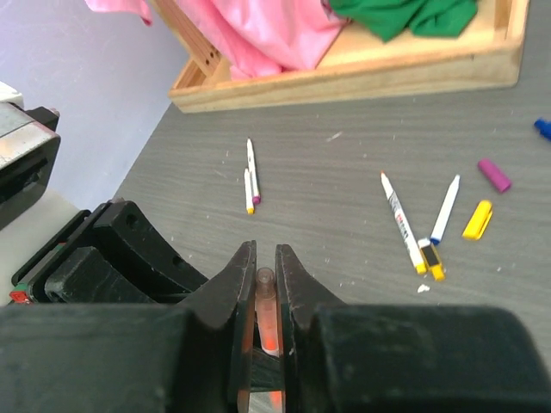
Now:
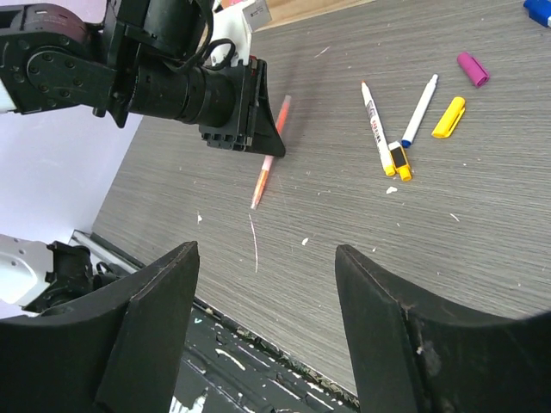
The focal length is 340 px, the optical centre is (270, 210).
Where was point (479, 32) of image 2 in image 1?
[494, 141]
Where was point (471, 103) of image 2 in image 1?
[497, 208]
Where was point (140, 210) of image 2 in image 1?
hidden
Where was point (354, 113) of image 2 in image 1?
[374, 202]
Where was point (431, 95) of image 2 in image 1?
[455, 195]
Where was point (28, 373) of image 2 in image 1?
on the gripper
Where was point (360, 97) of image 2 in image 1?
[379, 187]
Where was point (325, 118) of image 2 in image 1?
[343, 204]
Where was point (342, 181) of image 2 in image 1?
[366, 273]
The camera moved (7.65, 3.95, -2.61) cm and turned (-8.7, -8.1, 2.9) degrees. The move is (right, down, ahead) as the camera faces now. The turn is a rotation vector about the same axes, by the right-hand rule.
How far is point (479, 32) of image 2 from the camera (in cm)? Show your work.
In image 1: (494, 141)
Lens distortion: small
Without the rotation = (494, 141) rotated by (8.7, 8.1, -2.9) degrees = (579, 58)
Shift in x = 579 − 479 = 100 px
Pixels from centre = 579 − 270 = 309 px
Depth = (focal length × move right − pixels from centre × move ahead) / shift = (340 × 7.65 − 309 × (-2.61)) / 100 = (2601 − (-806.49)) / 100 = 3407.49 / 100 = 34.1 cm
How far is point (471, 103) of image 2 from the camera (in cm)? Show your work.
In image 1: (497, 208)
Lens distortion: small
Without the rotation = (497, 208) rotated by (8.7, 8.1, -2.9) degrees = (577, 138)
Shift in x = 577 − 471 = 106 px
Pixels from centre = 577 − 270 = 307 px
Depth = (focal length × move right − pixels from centre × move ahead) / shift = (340 × 7.65 − 307 × (-2.61)) / 106 = (2601 − (-801.27)) / 106 = 3402.27 / 106 = 32.1 cm
